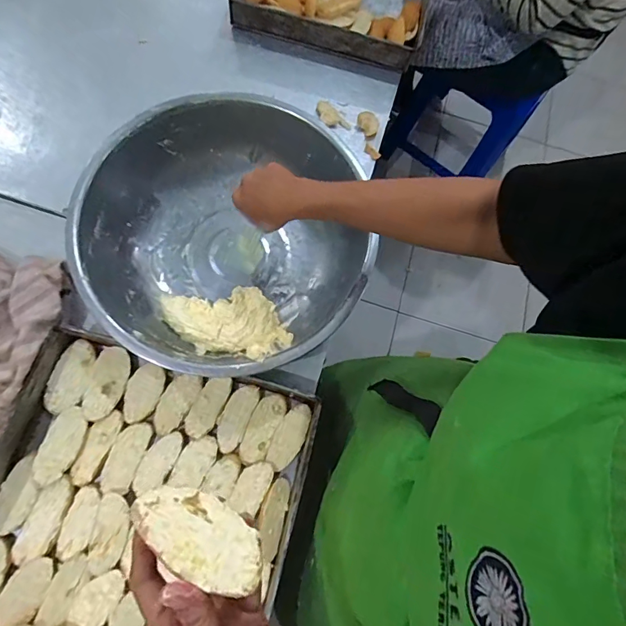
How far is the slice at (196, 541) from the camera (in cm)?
25.8
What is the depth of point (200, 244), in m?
0.51
